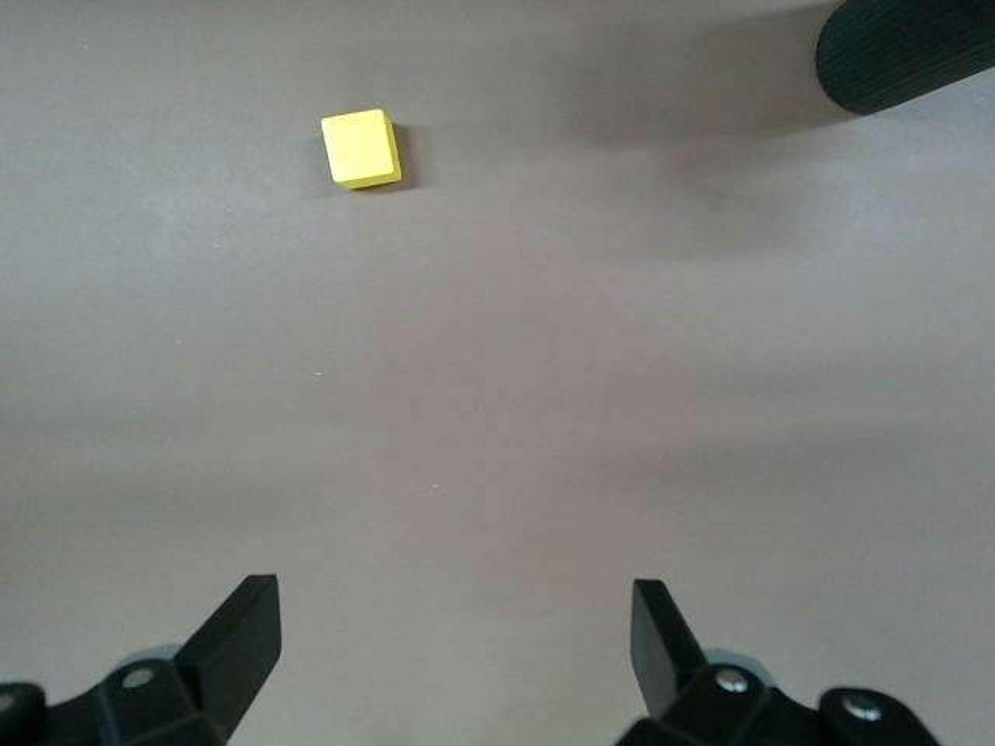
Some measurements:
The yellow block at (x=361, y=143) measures 5 centimetres across.
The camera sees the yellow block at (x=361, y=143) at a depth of 47 centimetres.
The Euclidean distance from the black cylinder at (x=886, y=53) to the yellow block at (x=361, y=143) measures 38 centimetres.
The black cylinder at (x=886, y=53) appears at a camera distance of 41 centimetres.
